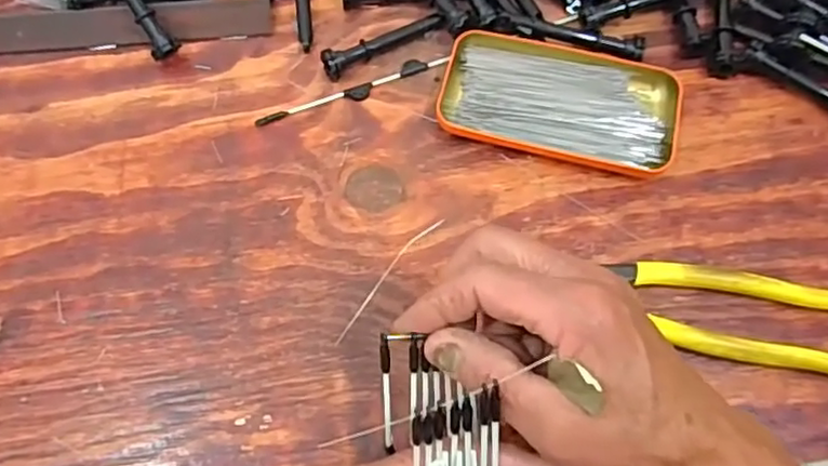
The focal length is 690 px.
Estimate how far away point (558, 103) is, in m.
0.424
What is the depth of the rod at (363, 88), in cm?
45.2
